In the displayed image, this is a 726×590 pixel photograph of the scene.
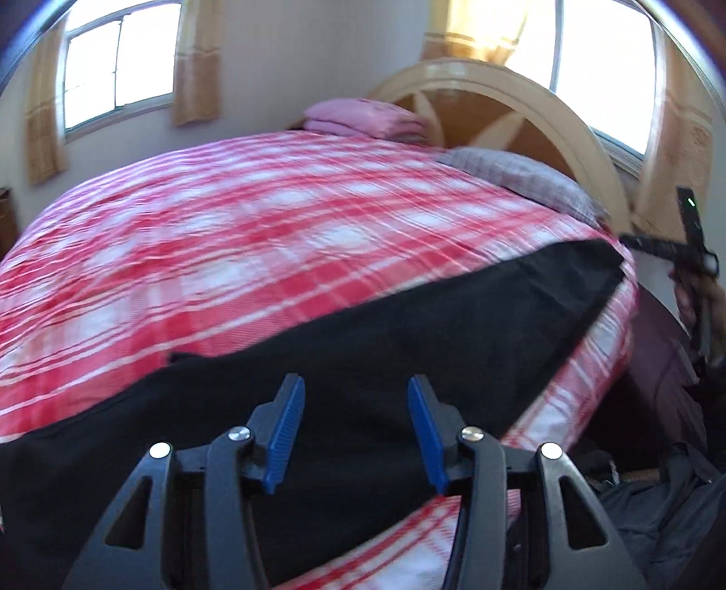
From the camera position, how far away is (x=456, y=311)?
25.0 cm

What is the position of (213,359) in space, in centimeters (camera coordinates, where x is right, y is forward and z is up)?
(-9.8, 17.5, -3.5)

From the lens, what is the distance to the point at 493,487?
0.171 feet

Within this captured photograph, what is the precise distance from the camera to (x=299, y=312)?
0.252 meters

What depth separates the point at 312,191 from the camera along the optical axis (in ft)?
1.595

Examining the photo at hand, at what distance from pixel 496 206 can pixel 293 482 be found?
67.6 centimetres

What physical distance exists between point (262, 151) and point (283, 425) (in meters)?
0.982

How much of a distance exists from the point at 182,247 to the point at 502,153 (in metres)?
1.061

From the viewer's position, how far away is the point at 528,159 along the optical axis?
78.0cm

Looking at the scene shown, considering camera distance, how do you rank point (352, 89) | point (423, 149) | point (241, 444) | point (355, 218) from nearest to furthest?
point (241, 444) < point (355, 218) < point (423, 149) < point (352, 89)

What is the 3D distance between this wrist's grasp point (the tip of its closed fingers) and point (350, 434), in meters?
0.058

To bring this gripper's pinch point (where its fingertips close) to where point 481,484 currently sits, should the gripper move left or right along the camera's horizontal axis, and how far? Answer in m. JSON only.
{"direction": "right", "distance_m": 0.032}

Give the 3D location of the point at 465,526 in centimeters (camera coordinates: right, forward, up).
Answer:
(2.5, 4.4, -4.8)

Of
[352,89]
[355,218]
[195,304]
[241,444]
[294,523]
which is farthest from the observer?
[352,89]

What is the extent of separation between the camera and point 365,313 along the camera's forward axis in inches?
9.14

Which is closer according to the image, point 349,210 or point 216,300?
point 216,300

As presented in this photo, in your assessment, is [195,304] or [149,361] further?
[195,304]

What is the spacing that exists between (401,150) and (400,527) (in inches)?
44.01

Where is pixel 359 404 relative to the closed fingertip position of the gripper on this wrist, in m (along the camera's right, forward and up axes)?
(0.004, 0.051, -0.029)

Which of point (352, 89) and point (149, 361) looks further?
point (352, 89)

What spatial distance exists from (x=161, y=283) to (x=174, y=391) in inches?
6.42

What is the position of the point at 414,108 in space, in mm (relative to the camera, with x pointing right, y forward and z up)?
(343, 1260, 1154)

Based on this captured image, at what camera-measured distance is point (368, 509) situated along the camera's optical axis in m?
0.134

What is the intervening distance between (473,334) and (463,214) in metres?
0.343

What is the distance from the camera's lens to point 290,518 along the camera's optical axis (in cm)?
12.3

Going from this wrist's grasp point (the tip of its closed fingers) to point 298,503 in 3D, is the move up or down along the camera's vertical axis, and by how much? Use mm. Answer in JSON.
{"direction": "down", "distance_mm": 77}

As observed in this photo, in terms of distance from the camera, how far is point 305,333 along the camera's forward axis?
21.2cm
